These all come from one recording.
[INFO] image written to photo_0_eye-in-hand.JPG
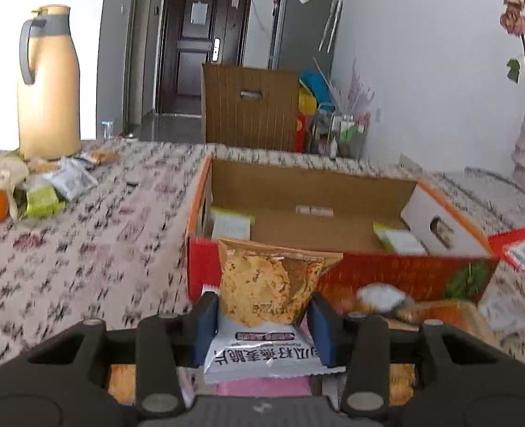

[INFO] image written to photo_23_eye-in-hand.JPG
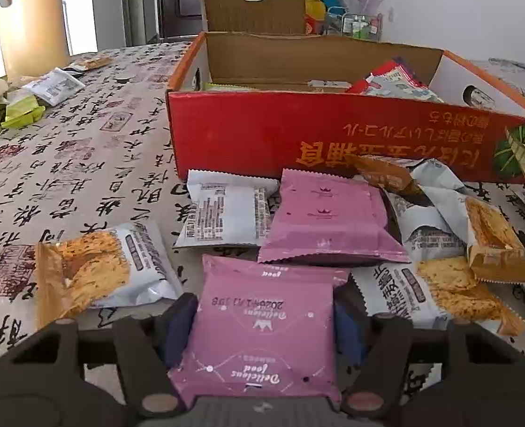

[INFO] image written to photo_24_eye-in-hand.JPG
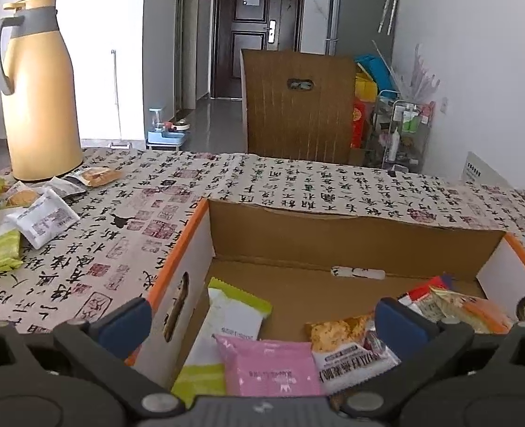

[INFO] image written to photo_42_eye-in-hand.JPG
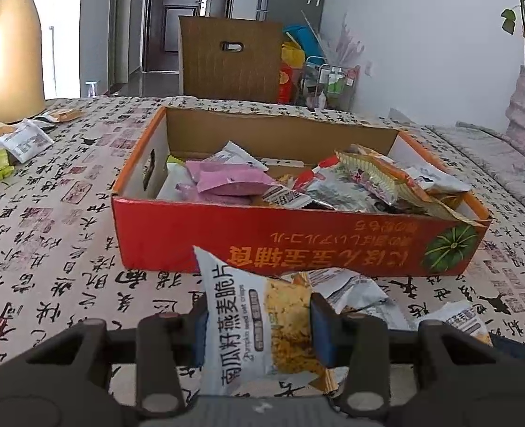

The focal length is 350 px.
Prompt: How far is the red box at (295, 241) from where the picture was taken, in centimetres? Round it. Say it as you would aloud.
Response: twenty-six centimetres

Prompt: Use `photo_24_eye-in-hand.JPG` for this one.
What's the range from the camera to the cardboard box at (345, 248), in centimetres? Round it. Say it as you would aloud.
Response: thirty-four centimetres

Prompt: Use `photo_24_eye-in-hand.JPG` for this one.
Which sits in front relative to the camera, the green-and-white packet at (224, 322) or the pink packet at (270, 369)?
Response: the pink packet

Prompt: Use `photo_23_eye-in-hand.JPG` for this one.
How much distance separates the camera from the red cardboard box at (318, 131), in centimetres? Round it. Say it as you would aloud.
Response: twenty-three centimetres

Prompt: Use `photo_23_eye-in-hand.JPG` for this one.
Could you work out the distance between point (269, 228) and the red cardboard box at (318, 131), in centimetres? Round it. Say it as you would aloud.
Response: eight centimetres

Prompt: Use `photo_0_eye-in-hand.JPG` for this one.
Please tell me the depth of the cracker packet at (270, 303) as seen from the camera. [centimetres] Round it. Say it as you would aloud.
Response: thirteen centimetres

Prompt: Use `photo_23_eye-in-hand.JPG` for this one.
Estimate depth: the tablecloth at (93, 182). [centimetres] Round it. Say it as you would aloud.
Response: twenty-five centimetres

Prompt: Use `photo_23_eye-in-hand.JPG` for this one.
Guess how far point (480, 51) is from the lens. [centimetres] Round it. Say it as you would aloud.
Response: one hundred centimetres

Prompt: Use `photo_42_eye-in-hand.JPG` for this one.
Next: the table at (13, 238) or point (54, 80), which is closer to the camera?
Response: the table at (13, 238)

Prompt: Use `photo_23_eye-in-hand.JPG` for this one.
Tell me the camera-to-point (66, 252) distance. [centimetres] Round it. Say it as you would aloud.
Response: seventeen centimetres

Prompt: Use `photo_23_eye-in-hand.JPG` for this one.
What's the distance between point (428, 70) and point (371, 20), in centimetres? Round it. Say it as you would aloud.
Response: one hundred seventy-seven centimetres

